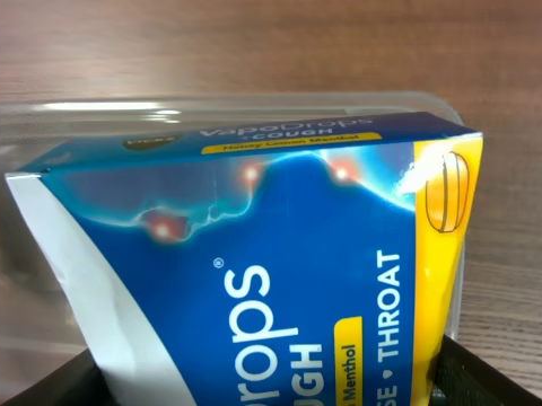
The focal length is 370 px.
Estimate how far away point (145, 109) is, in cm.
24.1
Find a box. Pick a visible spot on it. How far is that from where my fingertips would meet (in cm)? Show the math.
Where the fingertips would meet: at (286, 336), depth: about 9.5 cm
Box: at (253, 266), depth: about 6.3 cm
Ahead = object depth - fingertip depth = 6.3 - 9.5 = -3.2 cm
Right of the fingertips: about -0.6 cm
Down from the fingertips: about -2.4 cm
Distance = sqrt(ahead^2 + right^2 + down^2) = sqrt((-3.2)^2 + (-0.6)^2 + (-2.4)^2) = 4.0 cm
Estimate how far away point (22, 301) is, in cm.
27.8
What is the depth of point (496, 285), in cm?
21.9
